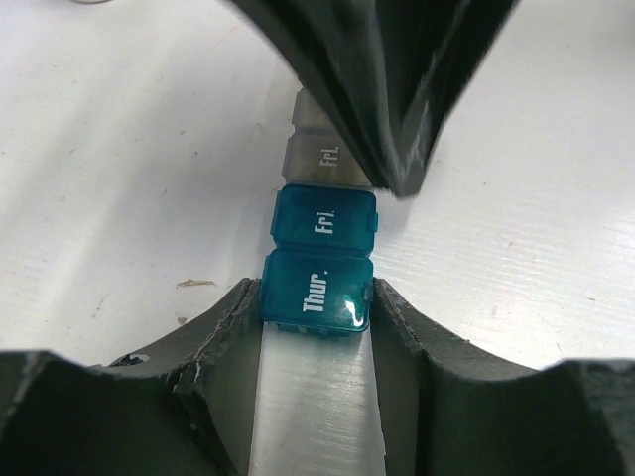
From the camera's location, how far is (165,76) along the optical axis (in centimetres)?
22.3

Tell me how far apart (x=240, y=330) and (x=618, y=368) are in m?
0.083

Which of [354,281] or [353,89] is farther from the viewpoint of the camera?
[354,281]

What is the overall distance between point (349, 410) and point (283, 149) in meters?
0.125

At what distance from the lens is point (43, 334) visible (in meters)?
0.156

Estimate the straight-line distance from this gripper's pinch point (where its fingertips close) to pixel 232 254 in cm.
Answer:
4.5

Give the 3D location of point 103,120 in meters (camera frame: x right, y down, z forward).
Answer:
(-0.116, -0.066, 0.208)

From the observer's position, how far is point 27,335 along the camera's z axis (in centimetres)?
15.6

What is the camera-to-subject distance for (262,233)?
0.175 metres

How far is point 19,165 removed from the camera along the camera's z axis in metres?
0.196

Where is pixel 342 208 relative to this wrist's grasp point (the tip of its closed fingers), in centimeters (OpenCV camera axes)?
(0.9, -3.1, 0.1)

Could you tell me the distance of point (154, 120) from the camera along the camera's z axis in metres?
0.208

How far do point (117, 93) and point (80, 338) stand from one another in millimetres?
139

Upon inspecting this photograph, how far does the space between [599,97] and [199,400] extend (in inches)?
9.69

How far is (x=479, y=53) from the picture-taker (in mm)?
116

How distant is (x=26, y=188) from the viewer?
189 millimetres

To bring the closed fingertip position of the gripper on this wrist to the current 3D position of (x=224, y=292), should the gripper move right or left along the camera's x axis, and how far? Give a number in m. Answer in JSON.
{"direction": "left", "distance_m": 0.039}

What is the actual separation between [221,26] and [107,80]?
3.03 inches

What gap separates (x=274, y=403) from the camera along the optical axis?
5.61 inches

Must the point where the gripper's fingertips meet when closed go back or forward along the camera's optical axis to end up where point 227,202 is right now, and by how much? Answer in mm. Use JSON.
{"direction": "forward", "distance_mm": 33}

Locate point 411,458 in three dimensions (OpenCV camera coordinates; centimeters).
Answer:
(2.0, 4.6, 8.2)

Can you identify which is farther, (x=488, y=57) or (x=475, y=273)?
(x=488, y=57)

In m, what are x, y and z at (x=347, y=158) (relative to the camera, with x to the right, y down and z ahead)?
(0.012, -0.035, 0.162)

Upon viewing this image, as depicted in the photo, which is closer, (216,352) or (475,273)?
(216,352)

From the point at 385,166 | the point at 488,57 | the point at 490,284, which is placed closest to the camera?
the point at 385,166

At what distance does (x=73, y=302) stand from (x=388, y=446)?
0.450ft

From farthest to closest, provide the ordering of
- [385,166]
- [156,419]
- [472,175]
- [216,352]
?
1. [472,175]
2. [385,166]
3. [216,352]
4. [156,419]
